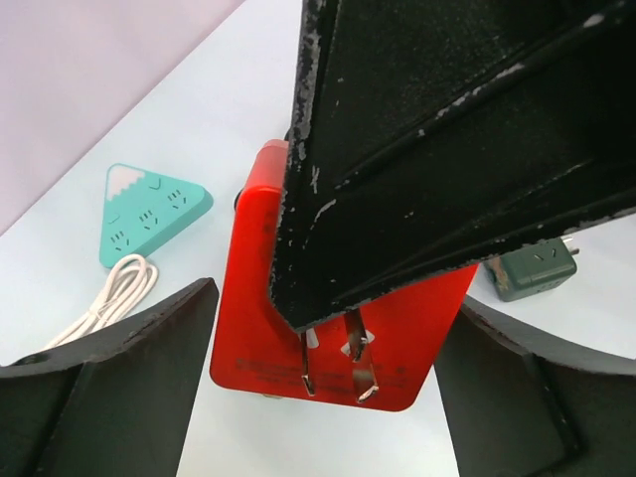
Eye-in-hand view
Estimate the offset from the camera to the orange adapter in m, expressed along x forward, y left, z up.
=> 0.102, -0.001, -0.034
How far is the teal triangular power strip from the closed-fingertip point along each camera axis (x forward, y left, z up)? Report x, y, z in m, measured from the fingertips.
=> 0.321, 0.207, 0.061
